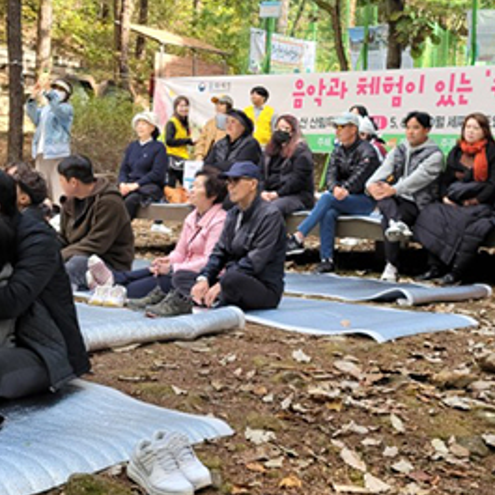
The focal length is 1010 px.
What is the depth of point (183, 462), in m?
3.943
